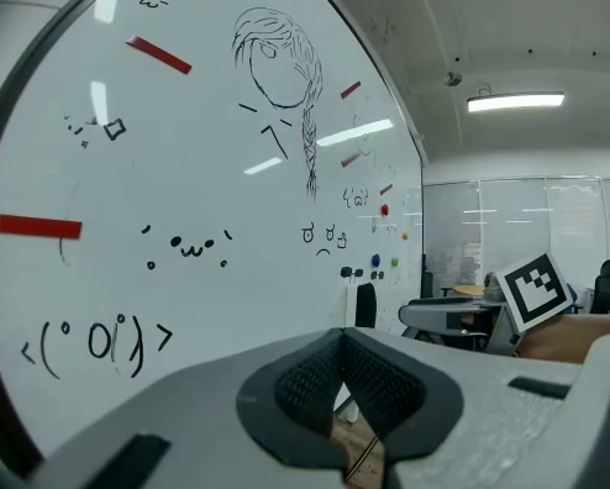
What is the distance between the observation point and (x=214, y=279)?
155mm

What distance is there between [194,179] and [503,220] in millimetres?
3384

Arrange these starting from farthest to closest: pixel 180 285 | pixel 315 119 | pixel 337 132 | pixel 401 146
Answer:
pixel 401 146 → pixel 337 132 → pixel 315 119 → pixel 180 285

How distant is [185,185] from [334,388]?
0.559 ft

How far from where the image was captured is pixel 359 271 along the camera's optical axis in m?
0.342

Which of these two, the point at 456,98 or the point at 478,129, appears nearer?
the point at 456,98

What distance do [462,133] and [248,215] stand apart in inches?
145.76

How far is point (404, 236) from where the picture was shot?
1.886ft

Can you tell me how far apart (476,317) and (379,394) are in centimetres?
16.2

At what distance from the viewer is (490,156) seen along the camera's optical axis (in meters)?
1.880

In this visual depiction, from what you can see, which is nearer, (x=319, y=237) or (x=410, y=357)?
(x=410, y=357)

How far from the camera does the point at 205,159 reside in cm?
14.4

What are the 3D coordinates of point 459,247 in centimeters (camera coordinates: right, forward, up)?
(231.9, 223.1, -6.5)

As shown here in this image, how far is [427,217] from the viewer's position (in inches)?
102.01

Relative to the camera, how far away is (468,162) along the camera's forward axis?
2.138 m

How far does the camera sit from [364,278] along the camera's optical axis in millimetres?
357

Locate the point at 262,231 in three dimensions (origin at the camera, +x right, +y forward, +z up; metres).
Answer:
(-0.043, 0.189, 0.013)

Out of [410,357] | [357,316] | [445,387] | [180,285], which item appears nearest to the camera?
[445,387]

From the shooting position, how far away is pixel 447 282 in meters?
2.339

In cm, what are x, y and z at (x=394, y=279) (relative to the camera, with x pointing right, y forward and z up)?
(26.0, 50.2, -10.6)

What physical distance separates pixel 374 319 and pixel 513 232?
3085 millimetres

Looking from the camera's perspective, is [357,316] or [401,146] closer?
[357,316]

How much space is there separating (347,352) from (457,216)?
3.214 meters
